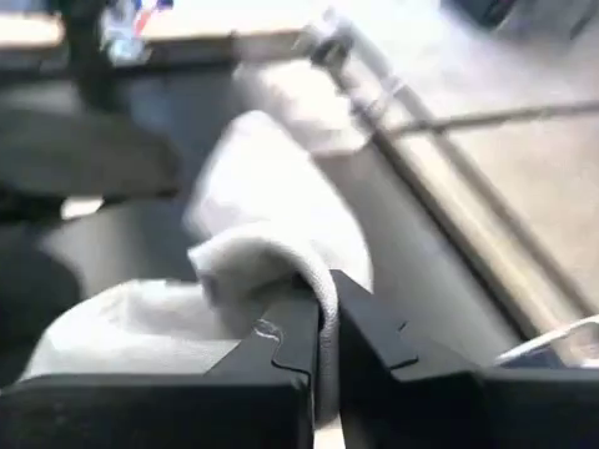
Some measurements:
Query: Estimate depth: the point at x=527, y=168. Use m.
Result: 2.022 metres
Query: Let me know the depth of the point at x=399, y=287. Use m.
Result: 0.452 metres
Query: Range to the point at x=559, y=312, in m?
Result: 1.513 metres
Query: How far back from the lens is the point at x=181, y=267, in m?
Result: 0.417 metres
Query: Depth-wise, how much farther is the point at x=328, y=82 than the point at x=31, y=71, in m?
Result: 0.125 metres
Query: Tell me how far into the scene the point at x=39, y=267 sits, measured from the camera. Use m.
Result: 0.313 metres
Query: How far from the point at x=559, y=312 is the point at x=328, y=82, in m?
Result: 1.362 metres
